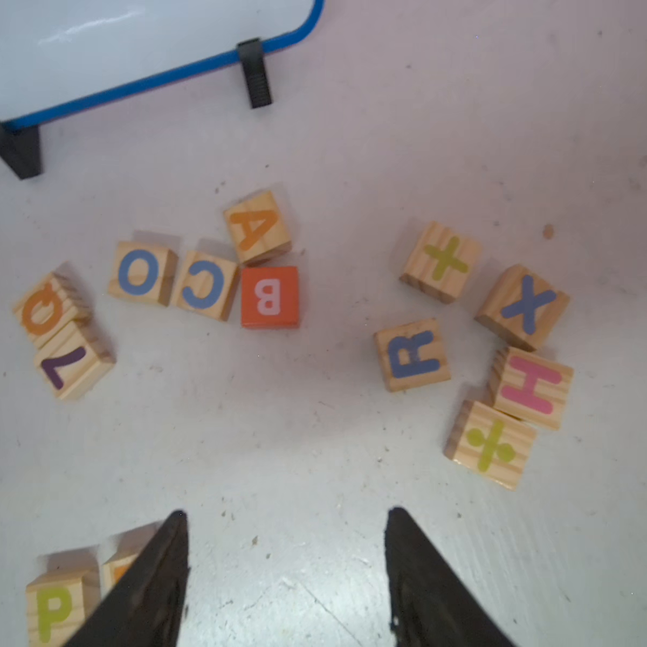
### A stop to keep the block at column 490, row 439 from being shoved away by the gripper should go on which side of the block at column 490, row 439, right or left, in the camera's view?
Right.

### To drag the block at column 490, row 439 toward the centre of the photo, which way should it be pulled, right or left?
Left.

